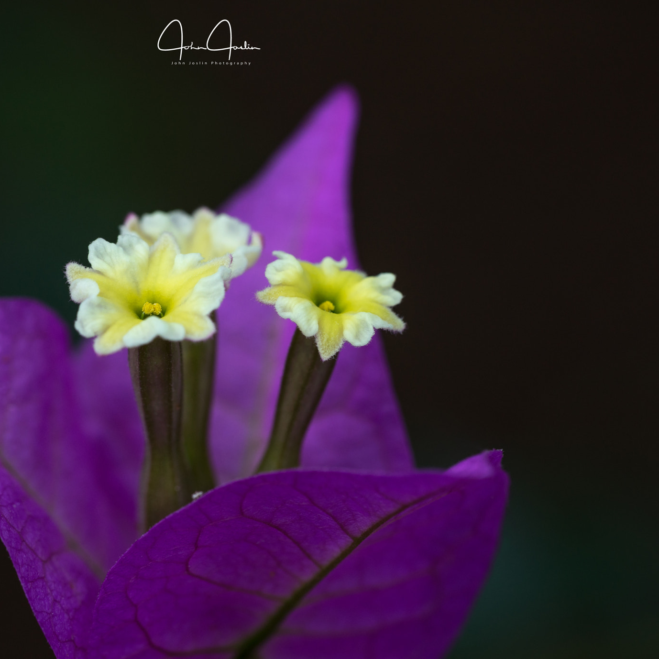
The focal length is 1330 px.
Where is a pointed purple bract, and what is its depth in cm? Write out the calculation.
Location: (263, 337)
Edges: (304, 466), (313, 111)
Span in the image = √((313 - 304)² + (466 - 111)²) = 355 px
Physical span ≈ 2.3 cm
Depth = focal length × physical span / span in the image = 1330 × 2.3 / 355 = 8.6 cm
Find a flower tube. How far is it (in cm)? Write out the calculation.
Location: (151, 336)
Edges: (136, 236), (169, 512)
Span in the image = √((169 - 136)² + (512 - 236)²) = 278 px
Physical span ≈ 1.5 cm
Depth = focal length × physical span / span in the image = 1330 × 1.5 / 278 = 7.2 cm
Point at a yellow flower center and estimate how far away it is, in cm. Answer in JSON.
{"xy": [319, 309], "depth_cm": 7.0}
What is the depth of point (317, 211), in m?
0.088
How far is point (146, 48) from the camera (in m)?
0.124
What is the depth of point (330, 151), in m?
0.089
